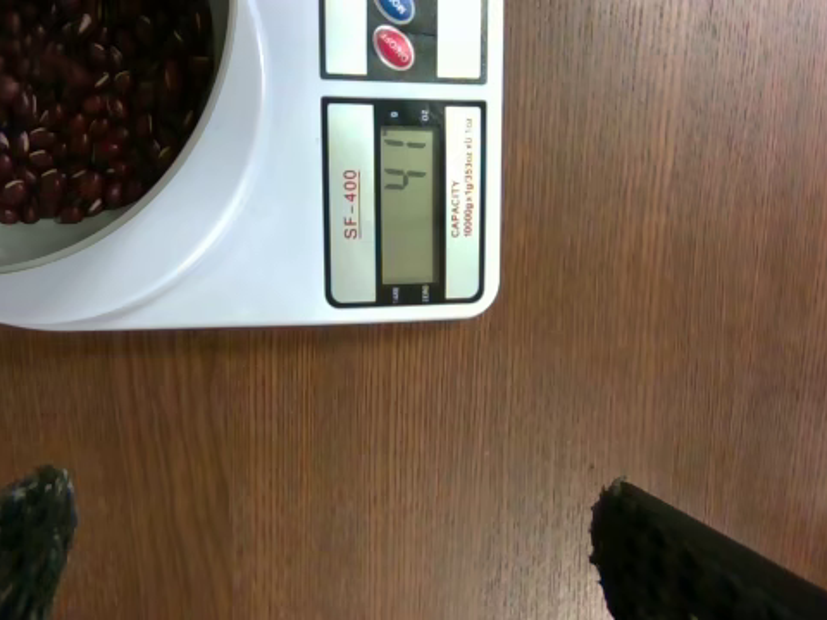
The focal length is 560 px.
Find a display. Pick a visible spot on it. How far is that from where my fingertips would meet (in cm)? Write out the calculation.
Where the fingertips would meet: pixel (338, 509), depth ≈ 9.5 cm
Display: pixel (409, 260), depth ≈ 19.2 cm
Ahead = object depth − fingertip depth = 19.2 − 9.5 = 9.7 cm
Right of the fingertips ≈ 2.3 cm
Down from the fingertips ≈ -5.1 cm
Total distance = √(ahead² + right² + down²) = √(9.7² + 2.3² + (-5.1)²) = 11.2 cm
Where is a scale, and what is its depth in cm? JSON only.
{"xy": [317, 223], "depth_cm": 18.5}
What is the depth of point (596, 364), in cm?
22.0
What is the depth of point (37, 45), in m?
0.151
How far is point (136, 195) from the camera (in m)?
0.157
